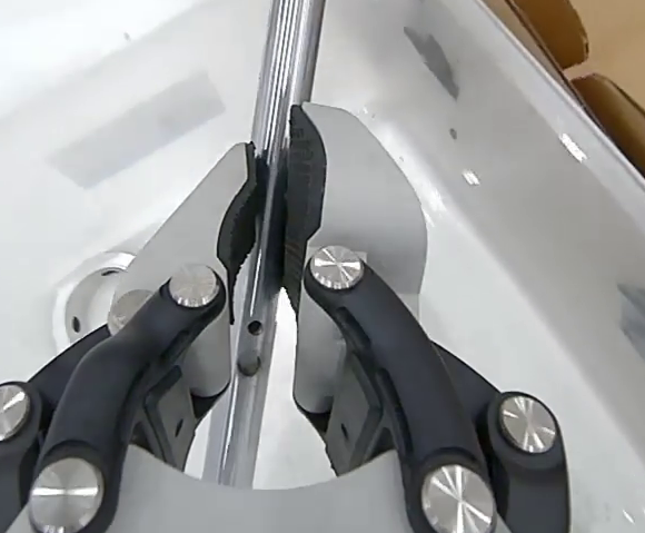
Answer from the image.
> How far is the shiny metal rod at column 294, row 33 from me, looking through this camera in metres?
The shiny metal rod at column 294, row 33 appears at a camera distance of 0.120 meters.
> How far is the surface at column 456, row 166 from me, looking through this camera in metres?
The surface at column 456, row 166 appears at a camera distance of 0.204 meters.
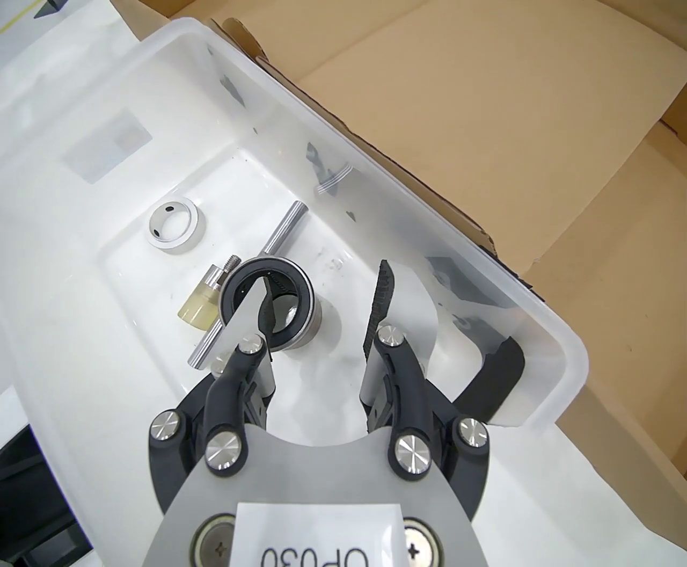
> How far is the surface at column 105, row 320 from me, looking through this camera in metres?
The surface at column 105, row 320 appears at a camera distance of 0.216 meters.
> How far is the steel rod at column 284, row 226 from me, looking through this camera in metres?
The steel rod at column 284, row 226 appears at a camera distance of 0.219 meters.
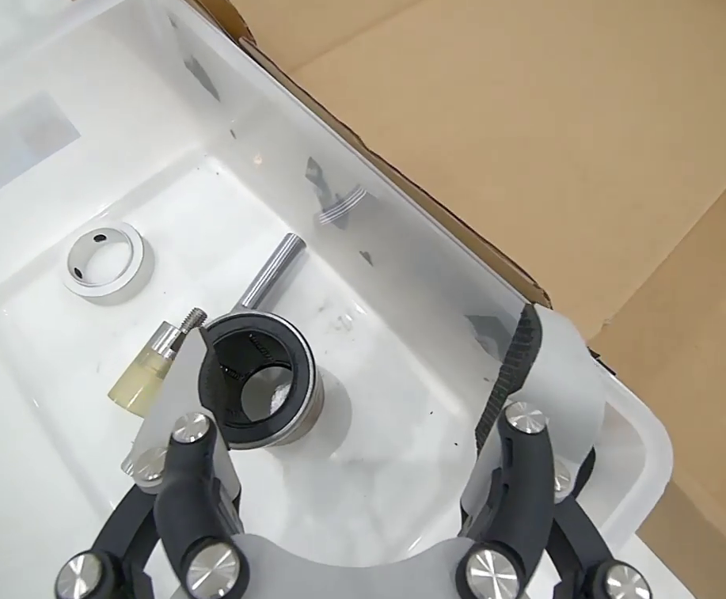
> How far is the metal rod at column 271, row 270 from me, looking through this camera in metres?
The metal rod at column 271, row 270 appears at a camera distance of 0.229 meters.
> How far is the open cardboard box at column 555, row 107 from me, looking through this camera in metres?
The open cardboard box at column 555, row 107 appears at a camera distance of 0.209 meters.
